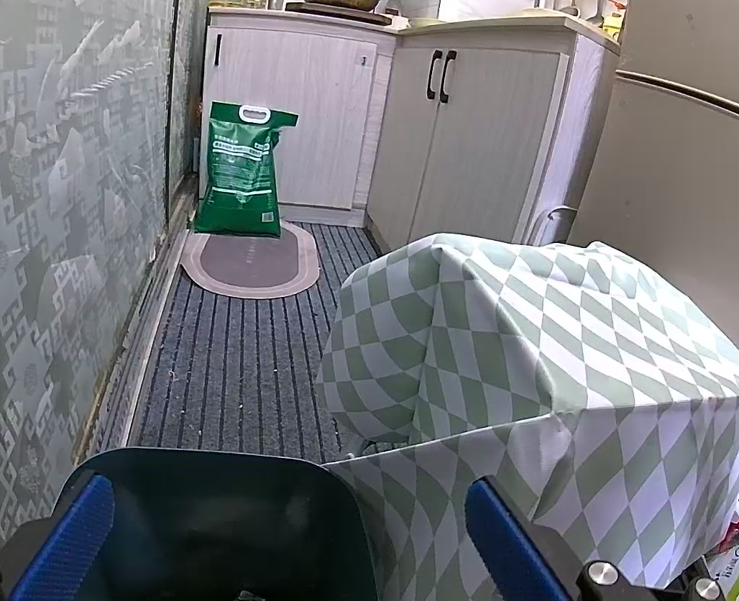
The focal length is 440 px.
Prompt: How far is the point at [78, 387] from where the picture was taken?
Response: 16.2 in

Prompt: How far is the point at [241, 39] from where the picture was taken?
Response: 45.4 in

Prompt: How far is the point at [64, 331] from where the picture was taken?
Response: 14.5 in

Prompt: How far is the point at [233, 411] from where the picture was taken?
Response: 28.0 in

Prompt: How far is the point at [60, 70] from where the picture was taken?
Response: 11.4 in

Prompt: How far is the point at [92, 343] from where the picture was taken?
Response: 18.4 in

